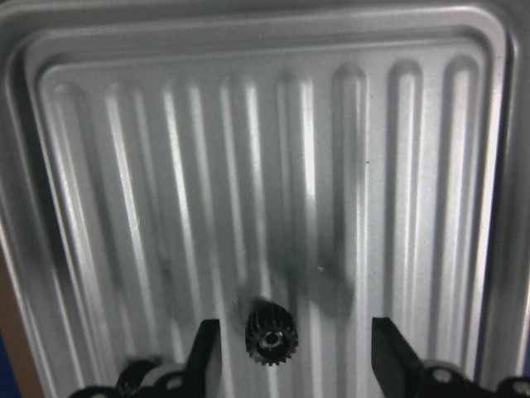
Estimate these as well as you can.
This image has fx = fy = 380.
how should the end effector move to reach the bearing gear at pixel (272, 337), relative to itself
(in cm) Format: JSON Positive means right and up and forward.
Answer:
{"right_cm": -1.0, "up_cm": 0.2, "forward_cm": -0.2}
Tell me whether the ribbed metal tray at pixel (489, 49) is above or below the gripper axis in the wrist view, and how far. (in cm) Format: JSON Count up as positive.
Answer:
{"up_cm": 11.4}
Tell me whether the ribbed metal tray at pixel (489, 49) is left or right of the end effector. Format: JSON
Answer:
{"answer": "right"}
